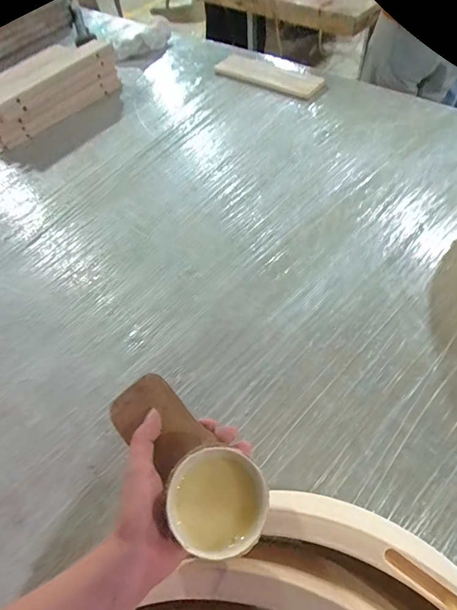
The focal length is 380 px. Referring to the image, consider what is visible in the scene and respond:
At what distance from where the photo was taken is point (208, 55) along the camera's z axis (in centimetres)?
106.5

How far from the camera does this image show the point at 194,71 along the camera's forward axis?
1067 mm

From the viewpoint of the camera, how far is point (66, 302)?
2.011 ft

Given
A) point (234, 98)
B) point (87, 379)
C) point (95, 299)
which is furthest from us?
point (234, 98)

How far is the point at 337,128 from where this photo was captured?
83.2cm

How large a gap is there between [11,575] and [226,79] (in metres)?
1.085

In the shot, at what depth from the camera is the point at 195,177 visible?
2.529 ft

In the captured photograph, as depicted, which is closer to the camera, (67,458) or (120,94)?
(67,458)

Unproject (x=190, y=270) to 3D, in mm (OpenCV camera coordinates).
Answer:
(-63, -58, 638)

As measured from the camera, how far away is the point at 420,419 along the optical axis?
1.558 feet

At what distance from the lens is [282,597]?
322 millimetres

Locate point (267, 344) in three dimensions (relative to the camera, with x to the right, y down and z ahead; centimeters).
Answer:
(5.7, 5.7, 55.4)

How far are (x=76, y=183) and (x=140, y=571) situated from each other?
2.351 ft

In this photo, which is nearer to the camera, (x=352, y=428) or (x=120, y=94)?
(x=352, y=428)

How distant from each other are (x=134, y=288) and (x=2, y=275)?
0.232 meters

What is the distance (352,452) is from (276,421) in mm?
97

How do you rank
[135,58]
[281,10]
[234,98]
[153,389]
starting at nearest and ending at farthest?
[153,389], [234,98], [135,58], [281,10]

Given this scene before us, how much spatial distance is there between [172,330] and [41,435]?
22.0 centimetres

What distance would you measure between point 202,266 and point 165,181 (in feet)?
0.768

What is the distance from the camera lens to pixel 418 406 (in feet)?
1.588

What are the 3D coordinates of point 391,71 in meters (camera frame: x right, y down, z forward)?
(0.494, -0.707, 1.157)

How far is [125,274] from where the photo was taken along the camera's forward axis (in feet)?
2.091

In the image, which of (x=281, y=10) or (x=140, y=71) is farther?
(x=281, y=10)
